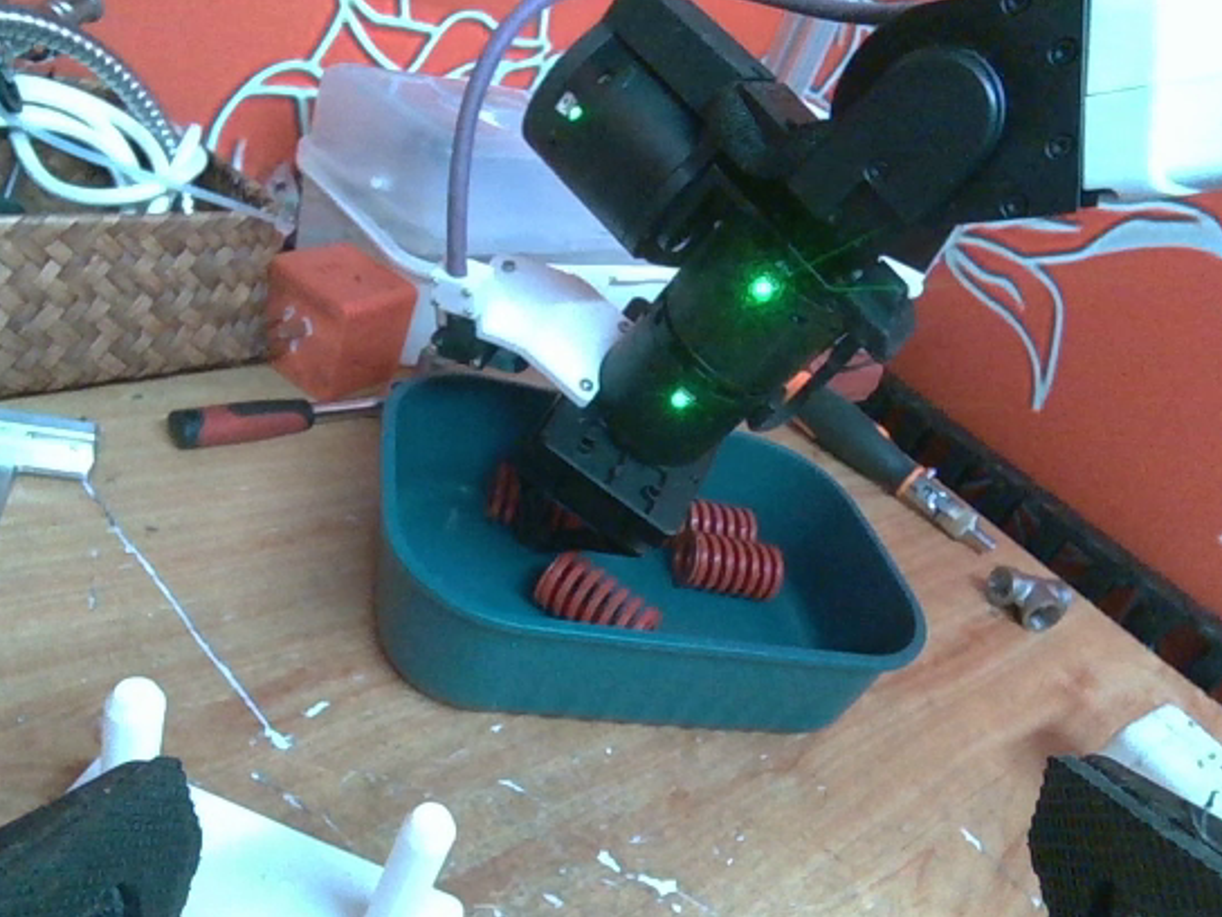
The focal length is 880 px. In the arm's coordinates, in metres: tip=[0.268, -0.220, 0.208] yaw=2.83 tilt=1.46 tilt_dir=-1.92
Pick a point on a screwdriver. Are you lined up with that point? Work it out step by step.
Screwdriver: at (234, 423)
Going straight down, the gripper lands: below the picture
Offset right in the picture ≈ -0.128 m
Offset up in the picture ≈ 0.296 m
Picture right, in the arm's axes = (cos(yaw), sin(yaw)) = (cos(2.83), sin(2.83)) = (-0.952, 0.307)
Picture up, in the arm's axes = (-sin(yaw), cos(yaw)) = (-0.307, -0.952)
Move = offset right * picture right + offset up * picture up = -0.128 * (-0.952, 0.307) + 0.296 * (-0.307, -0.952) = (0.031, -0.321) m
Goal = tip + move = (0.268, -0.220) + (0.031, -0.321) = (0.299, -0.541) m
Distance to move = sqrt(0.031^2 + (-0.321)^2) = 0.322 m
Lined up (within 0.02 m)? 0.322 >= 0.02, so no
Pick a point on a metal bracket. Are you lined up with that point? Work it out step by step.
Metal bracket: at (3, 441)
Going straight down, the gripper lands: below the picture
Offset right in the picture ≈ -0.200 m
Offset up in the picture ≈ 0.238 m
Picture right, in the arm's axes = (cos(yaw), sin(yaw)) = (cos(2.83), sin(2.83)) = (-0.952, 0.307)
Picture up, in the arm's axes = (-sin(yaw), cos(yaw)) = (-0.307, -0.952)
Move = offset right * picture right + offset up * picture up = -0.200 * (-0.952, 0.307) + 0.238 * (-0.307, -0.952) = (0.117, -0.288) m
Goal = tip + move = (0.268, -0.220) + (0.117, -0.288) = (0.385, -0.508) m
Distance to move = sqrt(0.117^2 + (-0.288)^2) = 0.311 m
Lined up (within 0.02 m)? 0.311 >= 0.02, so no
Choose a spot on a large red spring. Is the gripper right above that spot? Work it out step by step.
Large red spring: at (722, 565)
Going straight down, the gripper lands: below the picture
Offset right in the picture ≈ 0.116 m
Offset up in the picture ≈ 0.293 m
Picture right, in the arm's axes = (cos(yaw), sin(yaw)) = (cos(2.83), sin(2.83)) = (-0.952, 0.307)
Picture up, in the arm's axes = (-sin(yaw), cos(yaw)) = (-0.307, -0.952)
Move = offset right * picture right + offset up * picture up = 0.116 * (-0.952, 0.307) + 0.293 * (-0.307, -0.952) = (-0.200, -0.243) m
Goal = tip + move = (0.268, -0.220) + (-0.200, -0.243) = (0.068, -0.463) m
Distance to move = sqrt((-0.200)^2 + (-0.243)^2) = 0.315 m
Lined up (within 0.02 m)? 0.315 >= 0.02, so no
